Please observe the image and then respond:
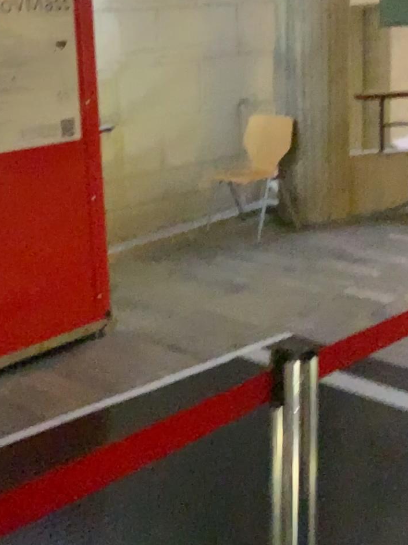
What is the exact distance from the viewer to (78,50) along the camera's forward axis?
435 cm

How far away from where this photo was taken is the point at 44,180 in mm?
4364

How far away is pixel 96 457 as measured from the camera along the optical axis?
3.45 ft

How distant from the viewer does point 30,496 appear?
101 cm

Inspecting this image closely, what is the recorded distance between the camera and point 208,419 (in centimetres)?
122

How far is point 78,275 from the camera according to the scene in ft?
15.2

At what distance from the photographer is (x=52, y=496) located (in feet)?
3.26

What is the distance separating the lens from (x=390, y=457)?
340 cm

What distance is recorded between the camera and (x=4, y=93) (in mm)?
4088
